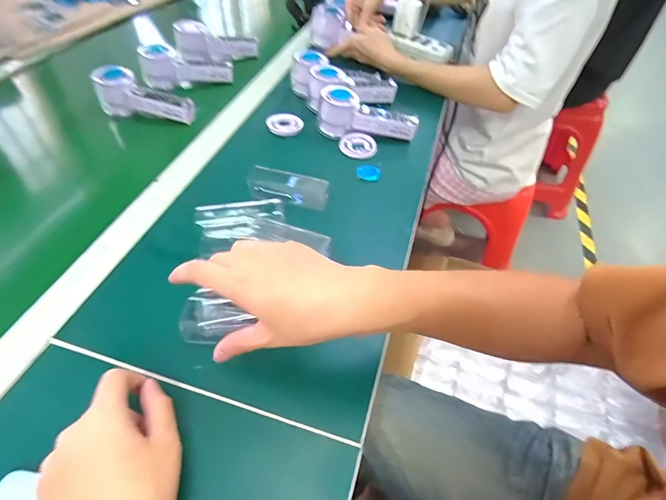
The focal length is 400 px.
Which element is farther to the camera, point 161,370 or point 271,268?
point 161,370

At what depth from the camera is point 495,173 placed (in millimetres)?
852

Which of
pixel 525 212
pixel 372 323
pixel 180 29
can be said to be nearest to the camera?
pixel 372 323

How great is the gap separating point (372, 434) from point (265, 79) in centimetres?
65.0

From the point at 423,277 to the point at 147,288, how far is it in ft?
0.928

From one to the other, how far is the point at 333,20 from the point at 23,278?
120.5 centimetres

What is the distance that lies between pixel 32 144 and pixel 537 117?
216.3cm

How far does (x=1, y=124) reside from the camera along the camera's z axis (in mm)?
1782

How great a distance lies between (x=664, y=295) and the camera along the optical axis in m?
0.288

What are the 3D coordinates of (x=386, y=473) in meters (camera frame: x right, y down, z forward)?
(0.065, 0.273, 0.485)

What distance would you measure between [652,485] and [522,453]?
0.444 ft

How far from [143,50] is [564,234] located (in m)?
1.638

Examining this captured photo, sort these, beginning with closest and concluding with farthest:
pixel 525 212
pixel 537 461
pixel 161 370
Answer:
pixel 161 370 < pixel 537 461 < pixel 525 212

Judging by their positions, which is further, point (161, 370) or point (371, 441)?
point (371, 441)

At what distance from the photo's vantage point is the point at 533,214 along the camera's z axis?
5.375 ft

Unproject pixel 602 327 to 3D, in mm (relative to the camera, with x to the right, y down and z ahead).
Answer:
(217, 63, 320)

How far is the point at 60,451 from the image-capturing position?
253 millimetres

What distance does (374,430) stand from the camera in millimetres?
491

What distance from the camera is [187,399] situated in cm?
33.8

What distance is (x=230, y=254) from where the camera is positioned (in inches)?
13.04

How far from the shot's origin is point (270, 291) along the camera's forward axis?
0.954 feet

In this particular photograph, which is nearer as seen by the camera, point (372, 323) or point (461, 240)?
point (372, 323)

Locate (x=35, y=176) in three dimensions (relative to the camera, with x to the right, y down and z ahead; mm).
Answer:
(-1480, -363, 1972)
